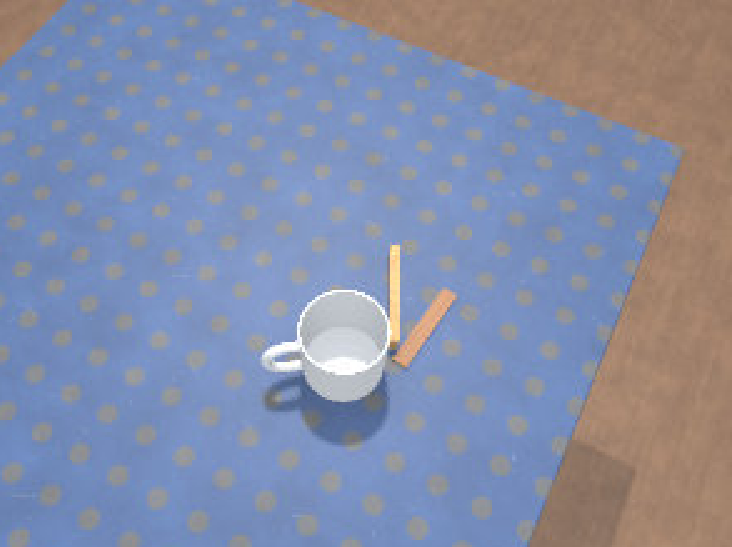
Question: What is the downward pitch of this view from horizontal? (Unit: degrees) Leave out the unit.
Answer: 60

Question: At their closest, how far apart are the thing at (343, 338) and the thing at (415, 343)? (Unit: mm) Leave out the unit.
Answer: 9

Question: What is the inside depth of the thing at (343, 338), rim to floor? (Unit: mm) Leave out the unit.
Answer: 77

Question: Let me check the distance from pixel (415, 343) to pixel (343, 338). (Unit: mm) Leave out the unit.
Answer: 76

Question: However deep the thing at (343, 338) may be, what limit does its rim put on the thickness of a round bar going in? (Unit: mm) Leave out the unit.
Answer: 83

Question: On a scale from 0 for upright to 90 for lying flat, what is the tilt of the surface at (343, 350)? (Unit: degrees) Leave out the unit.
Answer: 90

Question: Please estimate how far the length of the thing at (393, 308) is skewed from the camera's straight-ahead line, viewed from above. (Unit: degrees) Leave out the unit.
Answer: 3

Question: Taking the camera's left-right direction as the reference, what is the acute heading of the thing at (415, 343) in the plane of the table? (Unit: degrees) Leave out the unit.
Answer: 56

